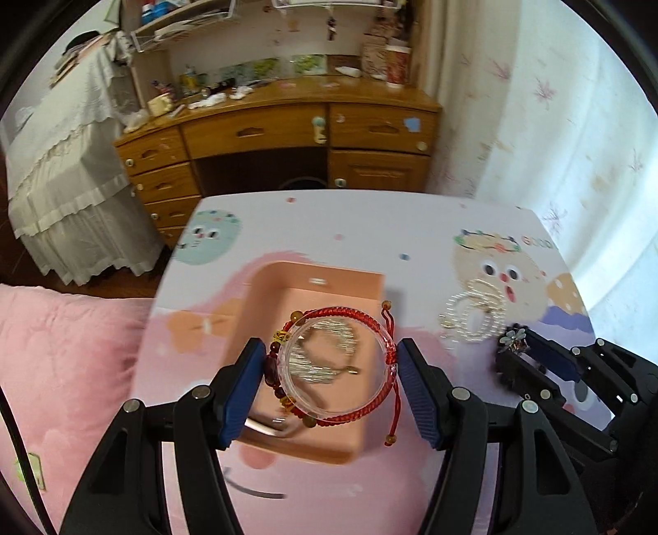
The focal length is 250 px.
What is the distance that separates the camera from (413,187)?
0.824 m

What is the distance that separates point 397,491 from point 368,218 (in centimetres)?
34.2

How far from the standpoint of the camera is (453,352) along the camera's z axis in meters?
0.241

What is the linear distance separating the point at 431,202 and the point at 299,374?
33.5 centimetres

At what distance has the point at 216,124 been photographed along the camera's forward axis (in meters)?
0.635

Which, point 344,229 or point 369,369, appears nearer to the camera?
point 369,369

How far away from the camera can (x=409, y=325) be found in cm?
26.1

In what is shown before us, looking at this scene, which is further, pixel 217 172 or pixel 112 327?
pixel 217 172

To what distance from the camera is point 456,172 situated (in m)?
0.594

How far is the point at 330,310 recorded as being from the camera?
0.129 metres

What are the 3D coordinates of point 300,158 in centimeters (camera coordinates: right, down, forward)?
(-9.3, -40.8, 78.9)

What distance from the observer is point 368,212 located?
368 mm

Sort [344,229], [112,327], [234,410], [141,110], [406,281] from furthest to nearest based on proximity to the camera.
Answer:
[141,110], [112,327], [344,229], [406,281], [234,410]

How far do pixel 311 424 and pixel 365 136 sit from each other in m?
0.775

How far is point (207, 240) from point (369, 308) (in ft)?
0.826

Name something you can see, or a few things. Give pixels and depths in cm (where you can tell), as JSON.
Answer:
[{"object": "pink quilt", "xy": [62, 350]}, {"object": "wooden desk", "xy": [288, 128], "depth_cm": 66.4}, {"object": "clear bangle", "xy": [387, 350]}, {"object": "pearl necklace", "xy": [473, 317]}, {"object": "silver chain", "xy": [329, 350]}, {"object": "pink box", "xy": [317, 276], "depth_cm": 26.3}]

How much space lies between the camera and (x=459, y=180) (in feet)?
1.926

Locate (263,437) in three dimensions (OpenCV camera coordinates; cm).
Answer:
(-5.7, 14.1, 18.9)
